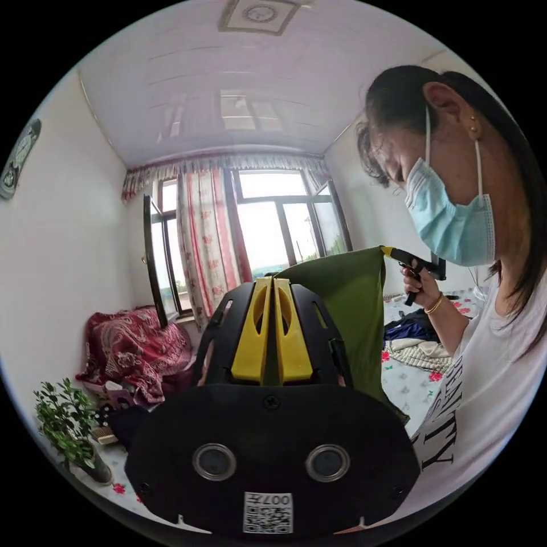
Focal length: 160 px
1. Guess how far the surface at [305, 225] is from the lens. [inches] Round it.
105 in
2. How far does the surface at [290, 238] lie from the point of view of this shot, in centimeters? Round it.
258 cm
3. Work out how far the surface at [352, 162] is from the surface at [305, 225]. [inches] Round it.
52 in
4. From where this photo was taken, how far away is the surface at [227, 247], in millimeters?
1990 mm
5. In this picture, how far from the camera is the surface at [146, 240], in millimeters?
1251 mm
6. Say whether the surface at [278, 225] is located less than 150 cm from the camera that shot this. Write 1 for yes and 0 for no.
0
